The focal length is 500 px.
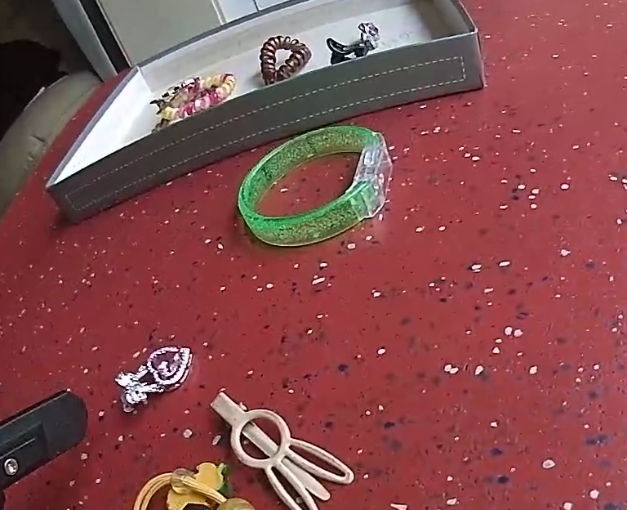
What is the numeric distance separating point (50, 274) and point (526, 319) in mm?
294

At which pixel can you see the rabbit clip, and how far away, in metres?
(282,454), 0.148 metres

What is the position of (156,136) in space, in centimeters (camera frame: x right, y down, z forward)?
(-9.7, -7.4, 29.1)

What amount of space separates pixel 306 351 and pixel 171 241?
0.123 m

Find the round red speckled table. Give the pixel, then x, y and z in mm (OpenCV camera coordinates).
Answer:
(609, 298), at (99, 12, 148)

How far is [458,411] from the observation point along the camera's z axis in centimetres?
14.1

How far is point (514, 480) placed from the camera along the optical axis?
120 millimetres

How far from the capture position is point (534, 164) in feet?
0.683

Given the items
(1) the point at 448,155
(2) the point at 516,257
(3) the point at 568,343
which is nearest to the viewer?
(3) the point at 568,343

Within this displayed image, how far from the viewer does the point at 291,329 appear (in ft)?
0.620

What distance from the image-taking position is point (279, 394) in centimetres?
17.0

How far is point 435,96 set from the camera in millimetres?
273

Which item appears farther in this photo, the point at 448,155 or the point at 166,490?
the point at 448,155

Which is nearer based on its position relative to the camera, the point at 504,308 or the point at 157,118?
the point at 504,308

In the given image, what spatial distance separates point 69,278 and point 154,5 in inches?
38.36

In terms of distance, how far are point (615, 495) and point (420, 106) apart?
0.739 ft

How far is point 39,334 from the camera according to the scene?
266 mm

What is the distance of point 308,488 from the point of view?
0.459ft

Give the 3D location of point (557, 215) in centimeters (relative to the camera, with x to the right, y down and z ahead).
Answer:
(9.4, -1.9, 18.2)
